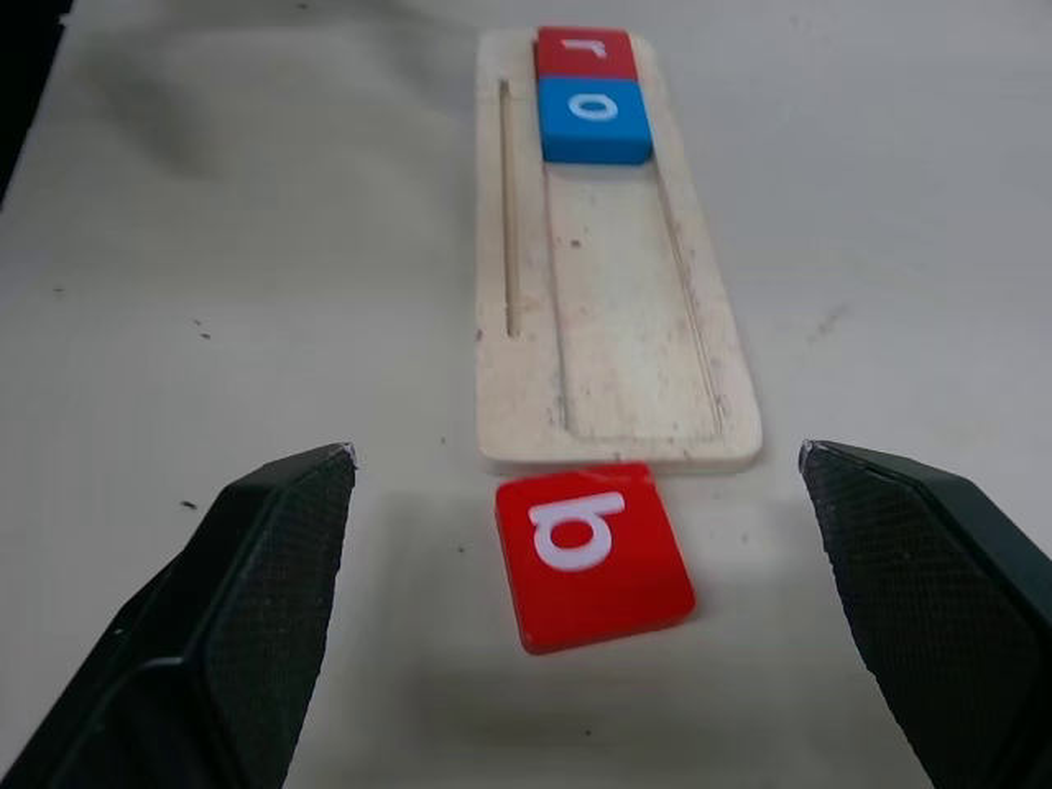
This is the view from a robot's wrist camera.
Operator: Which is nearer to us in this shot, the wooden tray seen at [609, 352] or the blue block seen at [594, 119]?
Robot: The wooden tray
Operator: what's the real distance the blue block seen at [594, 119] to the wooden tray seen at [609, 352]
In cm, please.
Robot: 7.9 cm
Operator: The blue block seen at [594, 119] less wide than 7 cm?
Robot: Yes
